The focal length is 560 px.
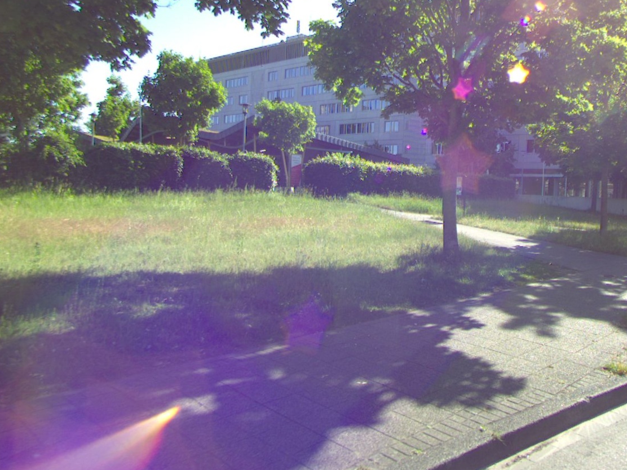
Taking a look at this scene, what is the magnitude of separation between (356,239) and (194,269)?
5568 mm

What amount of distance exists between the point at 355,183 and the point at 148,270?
2359cm

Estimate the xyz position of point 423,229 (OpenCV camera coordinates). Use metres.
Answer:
(3.12, -0.14, 15.63)

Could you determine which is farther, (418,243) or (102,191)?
(102,191)

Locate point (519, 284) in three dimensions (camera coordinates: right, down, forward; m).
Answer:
(3.18, 0.73, 8.51)

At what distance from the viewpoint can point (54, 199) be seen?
18.7 meters

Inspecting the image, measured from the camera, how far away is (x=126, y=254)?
9755 millimetres

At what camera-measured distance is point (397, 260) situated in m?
10.0

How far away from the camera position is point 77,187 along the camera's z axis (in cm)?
2063

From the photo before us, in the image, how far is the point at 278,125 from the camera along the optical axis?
30951 mm

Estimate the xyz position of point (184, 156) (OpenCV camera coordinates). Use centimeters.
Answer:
(-551, -323, 2428)

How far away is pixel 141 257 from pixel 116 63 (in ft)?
10.9

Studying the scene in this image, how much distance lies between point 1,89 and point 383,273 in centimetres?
1773

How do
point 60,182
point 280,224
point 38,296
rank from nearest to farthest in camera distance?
point 38,296 < point 280,224 < point 60,182

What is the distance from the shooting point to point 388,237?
13.6m

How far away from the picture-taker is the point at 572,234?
52.0 feet

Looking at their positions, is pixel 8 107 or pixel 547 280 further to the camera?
pixel 8 107

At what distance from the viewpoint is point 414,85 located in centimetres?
1072

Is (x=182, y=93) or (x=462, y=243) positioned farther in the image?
(x=182, y=93)

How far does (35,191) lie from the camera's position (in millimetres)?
19419

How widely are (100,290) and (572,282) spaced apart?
6.98 m

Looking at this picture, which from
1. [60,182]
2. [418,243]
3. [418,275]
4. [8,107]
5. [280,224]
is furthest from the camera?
[8,107]

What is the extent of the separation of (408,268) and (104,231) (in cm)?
629
